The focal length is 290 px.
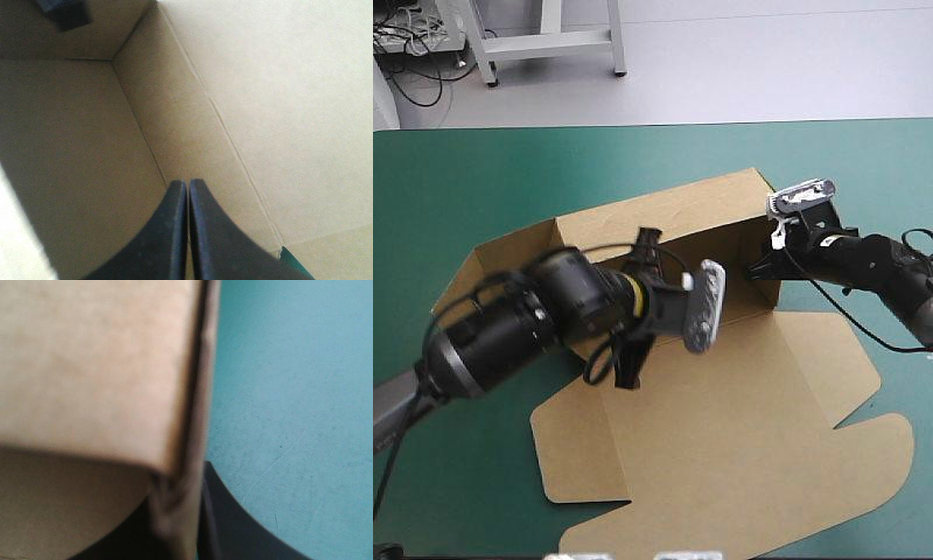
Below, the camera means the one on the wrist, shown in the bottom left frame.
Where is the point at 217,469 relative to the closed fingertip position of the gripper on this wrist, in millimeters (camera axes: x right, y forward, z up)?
(24, 108, -18)

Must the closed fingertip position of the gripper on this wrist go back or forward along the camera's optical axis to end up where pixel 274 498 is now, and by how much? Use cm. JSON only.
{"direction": "forward", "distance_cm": 9.7}

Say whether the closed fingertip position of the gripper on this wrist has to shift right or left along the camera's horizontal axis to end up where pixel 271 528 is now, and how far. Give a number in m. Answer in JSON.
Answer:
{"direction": "right", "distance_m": 0.061}

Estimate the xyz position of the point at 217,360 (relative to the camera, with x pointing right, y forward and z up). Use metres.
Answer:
(0.030, 0.276, 0.044)

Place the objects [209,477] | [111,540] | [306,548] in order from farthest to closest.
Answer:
[306,548]
[209,477]
[111,540]

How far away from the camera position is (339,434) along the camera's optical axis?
23.8 cm

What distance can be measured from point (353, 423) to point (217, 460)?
118 mm

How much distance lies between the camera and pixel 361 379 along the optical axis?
258 mm

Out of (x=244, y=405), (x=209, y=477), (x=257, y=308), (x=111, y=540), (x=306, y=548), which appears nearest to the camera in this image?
(x=111, y=540)

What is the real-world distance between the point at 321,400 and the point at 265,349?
70mm

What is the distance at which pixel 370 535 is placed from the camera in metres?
0.204

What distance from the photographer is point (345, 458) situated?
0.229m

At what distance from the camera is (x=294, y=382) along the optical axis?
0.261 m

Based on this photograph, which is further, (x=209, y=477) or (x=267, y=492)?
(x=267, y=492)

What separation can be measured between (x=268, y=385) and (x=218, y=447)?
0.245 ft

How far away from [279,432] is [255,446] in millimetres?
24

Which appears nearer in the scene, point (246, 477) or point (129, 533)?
point (129, 533)

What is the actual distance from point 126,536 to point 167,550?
0.012 m

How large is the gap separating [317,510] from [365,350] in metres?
0.158

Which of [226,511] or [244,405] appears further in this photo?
[244,405]

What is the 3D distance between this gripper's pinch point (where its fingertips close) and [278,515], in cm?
12.3

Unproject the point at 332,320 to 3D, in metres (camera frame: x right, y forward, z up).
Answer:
(0.145, 0.288, 0.086)

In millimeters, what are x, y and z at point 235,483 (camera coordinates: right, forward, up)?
(39, 225, -60)

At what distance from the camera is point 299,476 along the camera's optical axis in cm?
22.5

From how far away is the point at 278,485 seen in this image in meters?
0.223

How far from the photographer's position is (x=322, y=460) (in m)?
0.229

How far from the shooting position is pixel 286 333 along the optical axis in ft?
0.932
